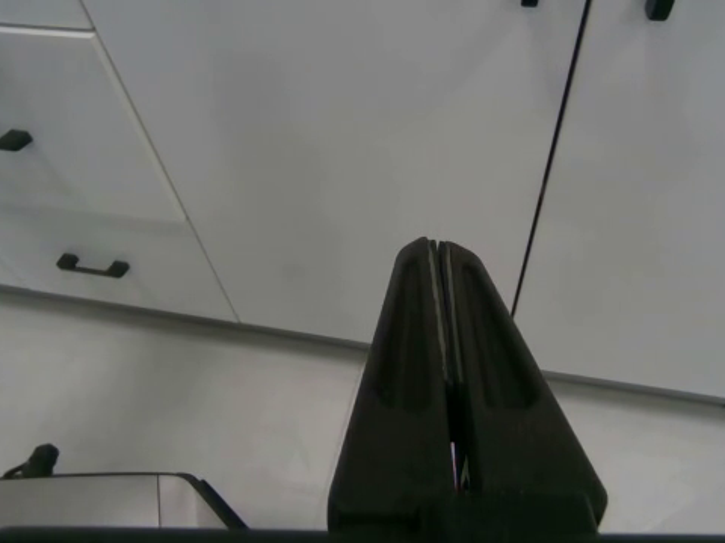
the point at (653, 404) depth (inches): 28.5
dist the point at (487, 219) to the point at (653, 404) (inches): 18.9
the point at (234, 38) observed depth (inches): 15.8
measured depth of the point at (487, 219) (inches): 19.2
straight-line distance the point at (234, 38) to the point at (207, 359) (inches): 22.2
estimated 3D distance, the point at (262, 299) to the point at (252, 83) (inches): 13.0
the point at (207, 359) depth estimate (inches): 32.7
